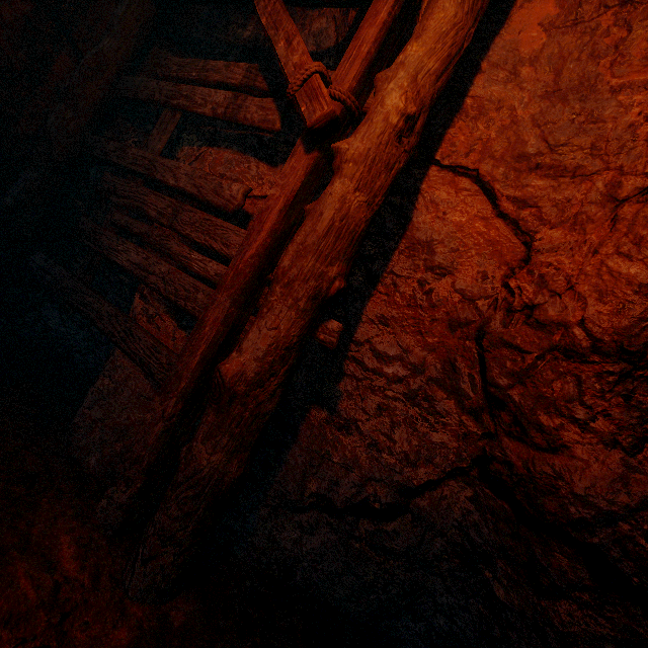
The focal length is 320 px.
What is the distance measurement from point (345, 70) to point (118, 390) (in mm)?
2702

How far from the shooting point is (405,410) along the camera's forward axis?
2.31 metres

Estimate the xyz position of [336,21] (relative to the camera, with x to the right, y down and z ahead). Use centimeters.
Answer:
(12, -298, 319)

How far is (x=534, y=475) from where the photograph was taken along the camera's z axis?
1.82 metres

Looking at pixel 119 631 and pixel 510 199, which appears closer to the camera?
pixel 119 631

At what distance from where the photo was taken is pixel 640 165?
67.1 inches

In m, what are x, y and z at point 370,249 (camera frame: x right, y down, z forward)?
(0.35, -0.57, 2.48)

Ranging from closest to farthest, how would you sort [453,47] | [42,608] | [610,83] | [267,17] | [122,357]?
[42,608], [453,47], [610,83], [267,17], [122,357]

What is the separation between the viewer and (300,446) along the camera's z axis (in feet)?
8.03

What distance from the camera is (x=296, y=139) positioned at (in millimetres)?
2818

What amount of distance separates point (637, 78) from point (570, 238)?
944mm

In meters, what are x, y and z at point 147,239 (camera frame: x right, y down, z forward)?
(-1.49, -0.71, 2.73)

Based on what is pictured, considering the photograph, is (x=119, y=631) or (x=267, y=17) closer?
(x=119, y=631)

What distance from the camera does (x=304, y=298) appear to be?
5.75 ft

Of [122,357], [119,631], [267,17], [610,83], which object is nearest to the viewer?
[119,631]

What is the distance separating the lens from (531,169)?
2045mm

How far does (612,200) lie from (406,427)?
5.86 feet

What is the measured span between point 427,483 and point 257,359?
147 cm

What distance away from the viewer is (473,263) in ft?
6.93

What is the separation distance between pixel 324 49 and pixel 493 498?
4.14 m

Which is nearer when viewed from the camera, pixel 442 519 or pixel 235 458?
pixel 235 458

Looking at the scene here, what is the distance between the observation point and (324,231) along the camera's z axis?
1.70 m

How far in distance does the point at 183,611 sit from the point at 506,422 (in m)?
2.11
